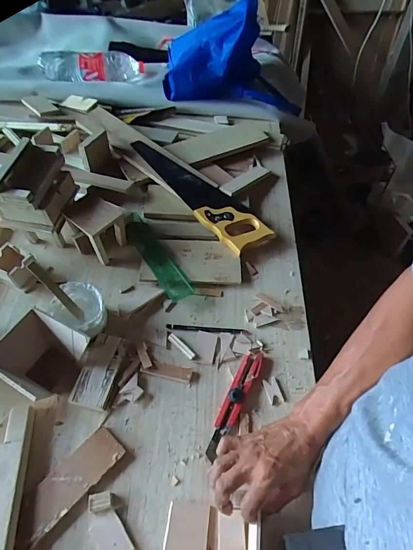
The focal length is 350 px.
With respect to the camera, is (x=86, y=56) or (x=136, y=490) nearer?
(x=136, y=490)

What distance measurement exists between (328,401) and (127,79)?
3.743 ft

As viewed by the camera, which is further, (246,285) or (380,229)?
(380,229)

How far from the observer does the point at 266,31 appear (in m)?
1.368

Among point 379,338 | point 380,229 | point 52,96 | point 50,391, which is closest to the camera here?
point 379,338

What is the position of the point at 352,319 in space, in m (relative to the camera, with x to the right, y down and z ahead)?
(0.785, 0.237, 1.908)

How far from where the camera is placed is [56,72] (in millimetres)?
1145

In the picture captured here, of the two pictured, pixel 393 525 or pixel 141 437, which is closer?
pixel 393 525

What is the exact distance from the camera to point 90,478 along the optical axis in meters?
0.480

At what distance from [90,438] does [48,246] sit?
1.357ft

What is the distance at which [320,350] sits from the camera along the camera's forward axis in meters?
1.503

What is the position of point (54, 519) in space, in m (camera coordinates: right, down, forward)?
(-0.193, 0.312, 0.452)

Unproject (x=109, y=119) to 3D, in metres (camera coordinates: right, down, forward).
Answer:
(-0.250, -0.401, 0.916)

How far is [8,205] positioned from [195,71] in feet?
2.164

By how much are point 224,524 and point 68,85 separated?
1217 mm

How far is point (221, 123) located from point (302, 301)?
605mm

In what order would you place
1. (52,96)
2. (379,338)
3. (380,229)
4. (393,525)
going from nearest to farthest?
(393,525) < (379,338) < (52,96) < (380,229)

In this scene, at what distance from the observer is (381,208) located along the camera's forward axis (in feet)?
5.562

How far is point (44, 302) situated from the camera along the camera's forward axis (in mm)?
668

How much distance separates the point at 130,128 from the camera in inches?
35.59

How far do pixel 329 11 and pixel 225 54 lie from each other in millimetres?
1601

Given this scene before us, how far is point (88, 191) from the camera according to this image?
2.622 feet

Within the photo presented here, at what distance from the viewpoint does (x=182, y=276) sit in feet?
2.201
